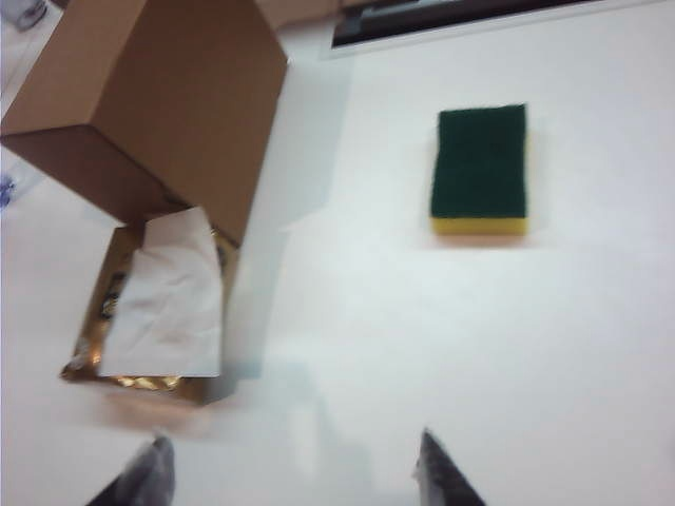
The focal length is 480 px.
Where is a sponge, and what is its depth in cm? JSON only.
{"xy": [479, 170], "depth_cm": 36.6}
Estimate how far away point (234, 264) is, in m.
0.43
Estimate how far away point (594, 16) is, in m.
0.44
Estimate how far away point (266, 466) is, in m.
0.34
